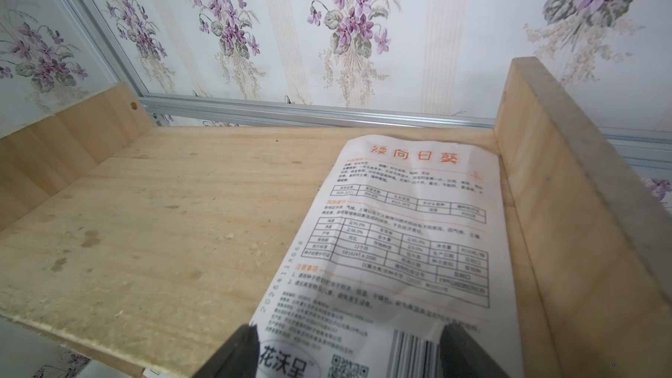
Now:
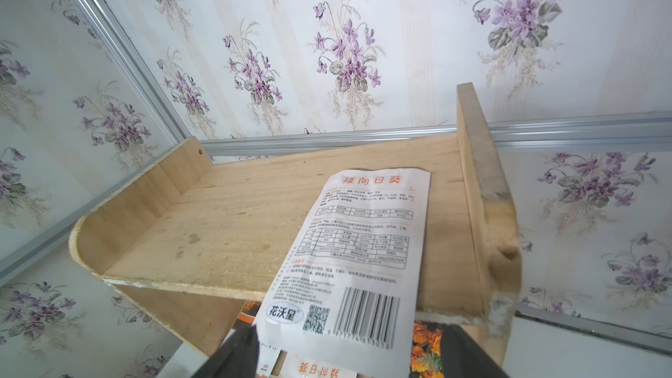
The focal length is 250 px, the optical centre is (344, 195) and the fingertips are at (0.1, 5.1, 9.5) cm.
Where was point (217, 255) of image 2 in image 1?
[116, 277]
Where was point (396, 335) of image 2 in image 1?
out of view
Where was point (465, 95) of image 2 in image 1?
[530, 72]
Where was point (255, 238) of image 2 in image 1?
[182, 255]
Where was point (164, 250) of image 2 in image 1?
[39, 253]
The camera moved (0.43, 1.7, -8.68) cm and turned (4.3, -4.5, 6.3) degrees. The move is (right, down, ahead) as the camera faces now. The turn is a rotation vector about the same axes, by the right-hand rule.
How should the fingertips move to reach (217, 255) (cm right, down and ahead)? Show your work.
Match in image 1: (116, 277)
Lens distortion: small
Corrected for the turn = (116, 277) rotated by (-4.3, 4.5, -6.3) degrees = (154, 315)
Shift in x = 154 - 217 = -63 px
Pixels from centre = 154 - 344 = -190 px
Depth = (focal length * move right - pixels from centre * move ahead) / shift = (250 * 0.43 - (-190) * (-8.68)) / (-63) = (107.5 - 1649.2) / (-63) = -1541.7 / (-63) = 24.5 cm
Right of the camera ~ -12.4 cm
Down from the camera ~ 5.5 cm
Offset = (right, down, depth) - fingertips = (-12.4, 5.5, 24.5) - (0.1, 5.1, 9.5) = (-12.5, 0.4, 15.0) cm
Between the fingers? no
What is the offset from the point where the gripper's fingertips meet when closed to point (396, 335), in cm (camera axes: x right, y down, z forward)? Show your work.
Match in image 1: out of view, so can't triangulate
Depth ~ 14.5 cm
Right of the camera ~ 3.0 cm
Down from the camera ~ 7.6 cm
Offset = (right, down, depth) - fingertips = (3.0, 7.6, 14.5) - (0.1, 5.1, 9.5) = (2.9, 2.5, 5.0) cm
Between the fingers? no
